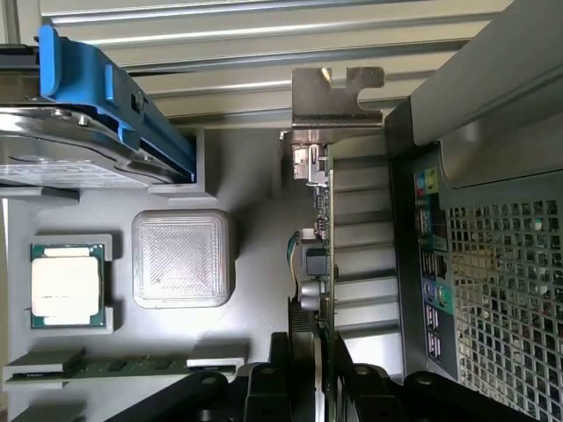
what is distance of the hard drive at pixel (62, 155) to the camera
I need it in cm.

12.1

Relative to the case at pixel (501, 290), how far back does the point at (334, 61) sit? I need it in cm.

10.0

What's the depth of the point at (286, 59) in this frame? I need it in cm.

24.7

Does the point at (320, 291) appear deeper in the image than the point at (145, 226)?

yes

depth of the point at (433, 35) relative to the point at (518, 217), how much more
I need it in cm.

11.5

